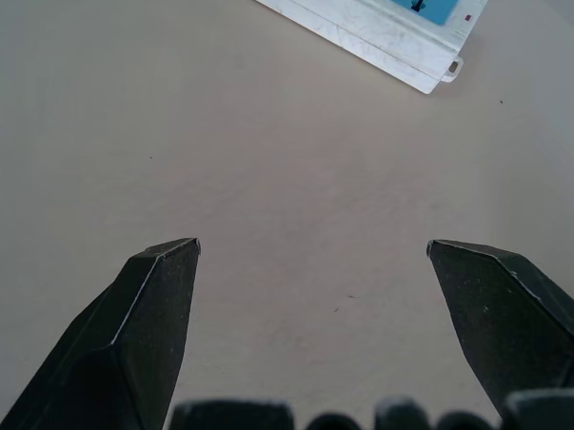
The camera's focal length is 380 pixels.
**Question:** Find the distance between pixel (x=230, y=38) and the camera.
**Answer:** About 8.9 inches.

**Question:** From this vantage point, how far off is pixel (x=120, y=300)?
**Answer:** Depth: 2.6 inches.

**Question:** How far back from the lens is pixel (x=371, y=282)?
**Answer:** Close to 7.4 inches.

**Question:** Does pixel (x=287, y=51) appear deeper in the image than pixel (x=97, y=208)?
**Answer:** Yes.

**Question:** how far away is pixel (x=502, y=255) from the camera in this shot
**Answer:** Estimated at 3.0 inches.

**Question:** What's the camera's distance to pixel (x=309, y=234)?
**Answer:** 7.5 inches or so.

